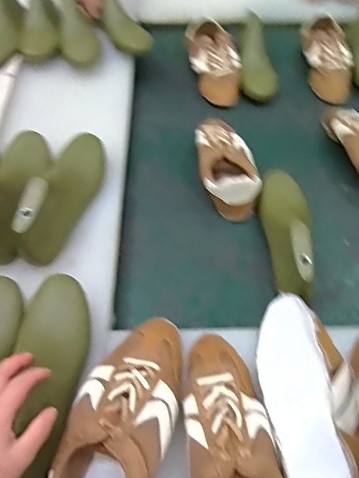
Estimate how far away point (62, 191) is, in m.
0.591
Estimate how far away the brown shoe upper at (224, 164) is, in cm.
72.7
